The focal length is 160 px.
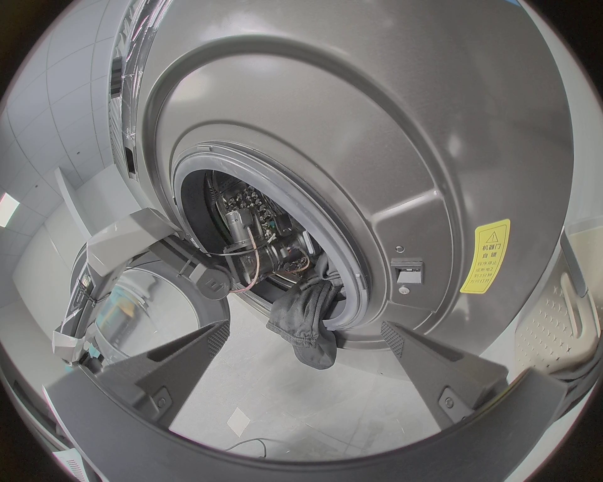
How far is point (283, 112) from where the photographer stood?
0.070 meters

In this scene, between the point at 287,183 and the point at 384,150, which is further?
the point at 287,183

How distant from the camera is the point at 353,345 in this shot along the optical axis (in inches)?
9.75

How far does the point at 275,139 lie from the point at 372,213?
0.232 feet

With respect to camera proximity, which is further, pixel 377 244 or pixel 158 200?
pixel 158 200

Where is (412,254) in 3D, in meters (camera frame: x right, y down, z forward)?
(0.068, 0.009, 0.089)

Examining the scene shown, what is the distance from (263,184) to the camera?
4.19 inches

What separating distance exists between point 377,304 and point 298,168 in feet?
0.452

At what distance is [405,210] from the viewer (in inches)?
2.93

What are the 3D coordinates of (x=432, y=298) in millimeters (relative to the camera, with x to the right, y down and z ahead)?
(98, 44, 99)

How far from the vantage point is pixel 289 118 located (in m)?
0.072

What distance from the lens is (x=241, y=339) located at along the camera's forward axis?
710mm

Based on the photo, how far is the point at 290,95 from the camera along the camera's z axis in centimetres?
6.1

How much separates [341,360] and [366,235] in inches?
18.18

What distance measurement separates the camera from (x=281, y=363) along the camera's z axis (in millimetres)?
529

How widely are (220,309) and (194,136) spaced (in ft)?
1.250

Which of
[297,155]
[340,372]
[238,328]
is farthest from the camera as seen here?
[238,328]

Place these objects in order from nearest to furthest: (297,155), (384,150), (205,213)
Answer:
(384,150) → (297,155) → (205,213)

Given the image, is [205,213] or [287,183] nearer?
[287,183]

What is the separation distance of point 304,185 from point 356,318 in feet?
0.520

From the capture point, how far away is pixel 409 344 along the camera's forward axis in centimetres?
6.4

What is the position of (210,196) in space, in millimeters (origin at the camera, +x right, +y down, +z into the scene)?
(-168, -82, 272)
